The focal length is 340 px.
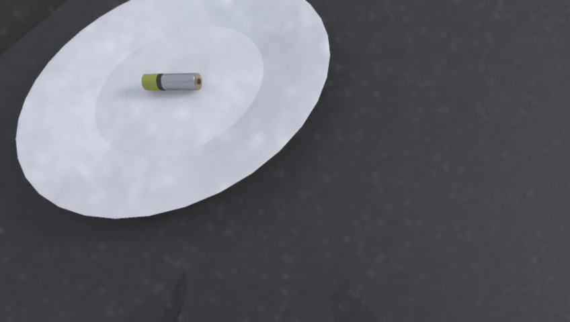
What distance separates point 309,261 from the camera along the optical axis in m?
0.199

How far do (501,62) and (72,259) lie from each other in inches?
13.21

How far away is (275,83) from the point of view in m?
0.270

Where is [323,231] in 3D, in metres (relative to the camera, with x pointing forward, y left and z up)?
(0.207, -0.024, -0.044)

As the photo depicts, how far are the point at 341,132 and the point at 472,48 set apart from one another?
0.417 feet

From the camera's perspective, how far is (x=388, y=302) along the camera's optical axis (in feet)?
0.591

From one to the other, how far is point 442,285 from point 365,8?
0.810 feet

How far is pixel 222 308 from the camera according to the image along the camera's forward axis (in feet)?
0.635

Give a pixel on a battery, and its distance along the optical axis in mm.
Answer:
[171,81], 281 mm

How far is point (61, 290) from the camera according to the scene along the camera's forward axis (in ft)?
0.714

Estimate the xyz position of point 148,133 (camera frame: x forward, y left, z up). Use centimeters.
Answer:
(27.2, 11.0, 2.2)

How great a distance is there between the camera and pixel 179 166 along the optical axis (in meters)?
0.243

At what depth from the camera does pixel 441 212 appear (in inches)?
7.89

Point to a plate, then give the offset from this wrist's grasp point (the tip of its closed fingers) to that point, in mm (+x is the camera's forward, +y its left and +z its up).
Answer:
(170, 135), offset (136, 80, 67)

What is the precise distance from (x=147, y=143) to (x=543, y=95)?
0.288 m

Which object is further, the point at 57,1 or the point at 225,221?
the point at 57,1

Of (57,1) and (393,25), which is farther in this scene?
(57,1)

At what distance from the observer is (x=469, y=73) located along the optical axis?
0.251 meters

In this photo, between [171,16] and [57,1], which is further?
[57,1]
